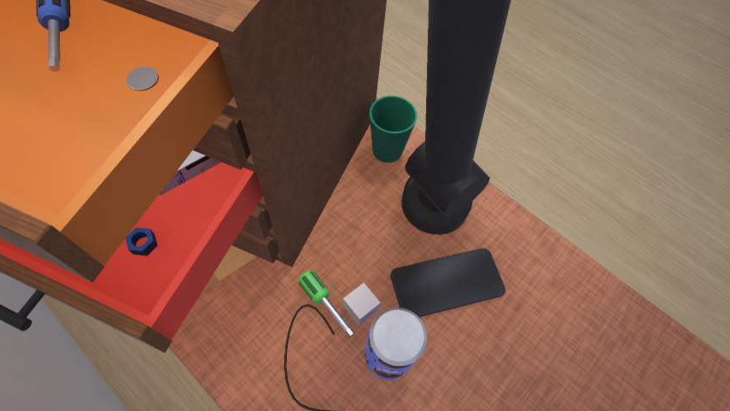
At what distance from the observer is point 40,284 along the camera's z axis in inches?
15.66

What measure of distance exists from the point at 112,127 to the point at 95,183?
0.10 metres

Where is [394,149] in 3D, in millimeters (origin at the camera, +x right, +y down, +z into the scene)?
(48, -90, 735)

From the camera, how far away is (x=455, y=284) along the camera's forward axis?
0.67 m

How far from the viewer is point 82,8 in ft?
1.36

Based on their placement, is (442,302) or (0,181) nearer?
(0,181)

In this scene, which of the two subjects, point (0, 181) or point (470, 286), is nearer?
point (0, 181)

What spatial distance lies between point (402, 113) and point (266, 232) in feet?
1.00

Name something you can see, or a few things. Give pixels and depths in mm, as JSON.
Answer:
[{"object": "nut", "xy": [137, 236], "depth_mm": 484}, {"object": "coin", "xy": [142, 79], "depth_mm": 376}, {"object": "screwdriver", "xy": [321, 296], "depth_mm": 634}]

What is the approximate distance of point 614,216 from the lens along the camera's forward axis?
1.61 m

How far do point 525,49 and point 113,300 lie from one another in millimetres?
1983

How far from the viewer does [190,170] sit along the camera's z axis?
1.692ft

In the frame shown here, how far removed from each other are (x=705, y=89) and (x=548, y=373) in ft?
6.25

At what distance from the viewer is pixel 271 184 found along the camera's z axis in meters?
0.47

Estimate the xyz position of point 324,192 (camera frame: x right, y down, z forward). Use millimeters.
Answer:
(-62, -19, 687)

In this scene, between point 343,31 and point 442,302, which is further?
point 442,302

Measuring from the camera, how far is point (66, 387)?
1007 mm

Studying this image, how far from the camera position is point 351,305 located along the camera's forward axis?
24.35 inches
